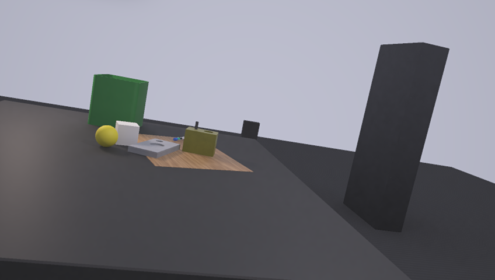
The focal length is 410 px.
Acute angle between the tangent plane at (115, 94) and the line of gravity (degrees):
0
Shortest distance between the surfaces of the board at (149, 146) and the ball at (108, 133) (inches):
1
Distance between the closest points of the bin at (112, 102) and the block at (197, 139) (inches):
7
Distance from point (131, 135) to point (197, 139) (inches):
6
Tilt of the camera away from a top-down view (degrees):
81
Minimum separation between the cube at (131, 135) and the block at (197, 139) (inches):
4
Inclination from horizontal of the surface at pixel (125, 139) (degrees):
90
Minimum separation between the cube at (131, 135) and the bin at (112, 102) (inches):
5
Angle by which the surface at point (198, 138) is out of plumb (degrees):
0
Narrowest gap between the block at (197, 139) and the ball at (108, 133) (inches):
6
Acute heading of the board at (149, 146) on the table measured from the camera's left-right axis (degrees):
78
